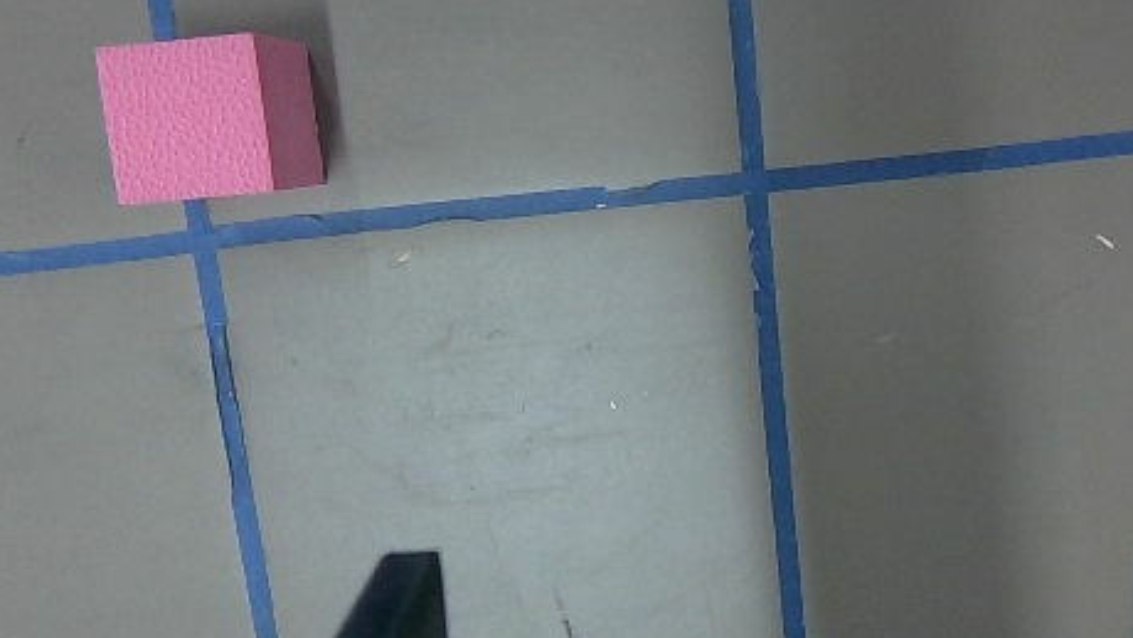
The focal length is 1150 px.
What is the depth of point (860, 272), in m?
0.498
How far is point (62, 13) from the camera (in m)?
0.483
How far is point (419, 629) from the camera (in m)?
0.132
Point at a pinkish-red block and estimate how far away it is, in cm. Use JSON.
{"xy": [208, 114], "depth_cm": 42.9}
